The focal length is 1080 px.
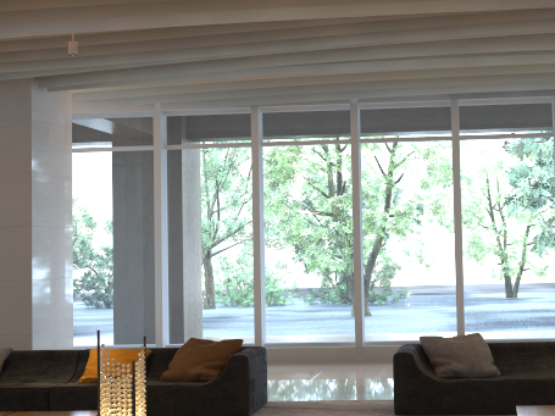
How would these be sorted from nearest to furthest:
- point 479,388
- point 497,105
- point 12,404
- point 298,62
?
point 479,388, point 12,404, point 298,62, point 497,105

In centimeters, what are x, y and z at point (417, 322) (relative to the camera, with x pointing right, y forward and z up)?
(191, 1468, -156)

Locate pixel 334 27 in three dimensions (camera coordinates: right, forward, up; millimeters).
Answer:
(550, 10341, 1733)

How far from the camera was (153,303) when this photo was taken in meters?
15.4

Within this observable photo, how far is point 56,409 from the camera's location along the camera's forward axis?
10336mm

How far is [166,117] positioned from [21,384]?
5.76m

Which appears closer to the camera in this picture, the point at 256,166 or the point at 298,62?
the point at 298,62

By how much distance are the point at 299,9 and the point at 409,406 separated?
12.0ft

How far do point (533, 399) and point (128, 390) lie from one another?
208 inches

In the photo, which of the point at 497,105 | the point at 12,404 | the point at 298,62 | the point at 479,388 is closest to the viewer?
the point at 479,388

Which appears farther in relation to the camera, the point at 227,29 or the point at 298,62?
the point at 298,62

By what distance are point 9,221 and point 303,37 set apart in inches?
179

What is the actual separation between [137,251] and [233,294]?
4.92 ft

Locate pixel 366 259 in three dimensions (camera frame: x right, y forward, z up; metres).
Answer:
(1.22, 14.84, -0.70)

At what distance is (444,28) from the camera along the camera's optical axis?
1002cm

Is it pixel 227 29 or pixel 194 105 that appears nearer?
pixel 227 29

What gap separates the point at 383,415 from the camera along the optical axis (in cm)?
985

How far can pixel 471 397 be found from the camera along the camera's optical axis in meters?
9.60

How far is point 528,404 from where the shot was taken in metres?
9.51

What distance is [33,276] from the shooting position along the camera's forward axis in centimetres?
1295

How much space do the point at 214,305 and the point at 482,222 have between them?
3.89m

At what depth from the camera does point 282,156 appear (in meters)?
15.1

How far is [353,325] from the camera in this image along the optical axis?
14846mm
